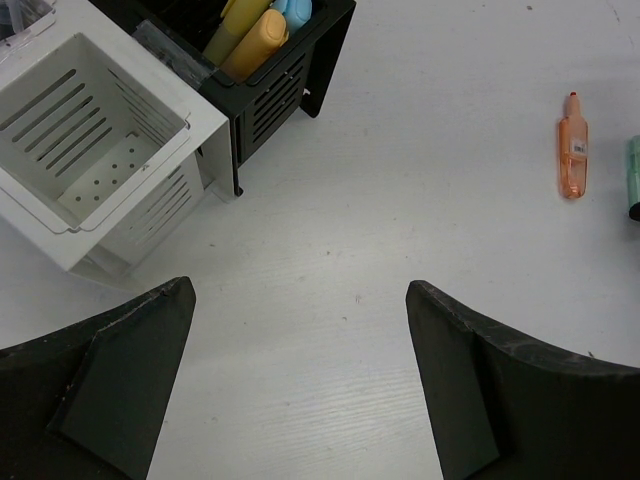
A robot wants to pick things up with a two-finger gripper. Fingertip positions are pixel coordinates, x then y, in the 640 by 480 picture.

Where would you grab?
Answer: [[550, 139], [589, 149]]

